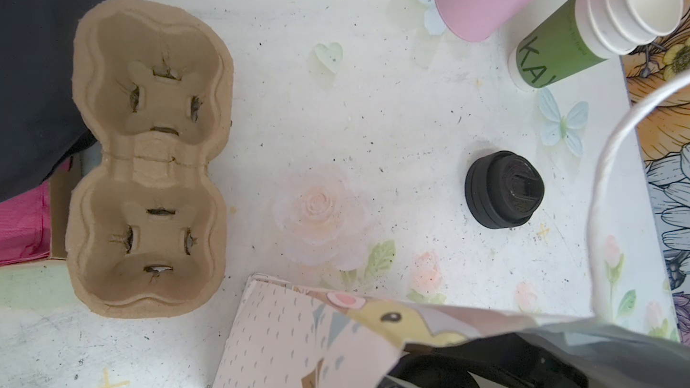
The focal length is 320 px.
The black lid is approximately nine centimetres in width.
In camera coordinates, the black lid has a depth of thirty-eight centimetres.
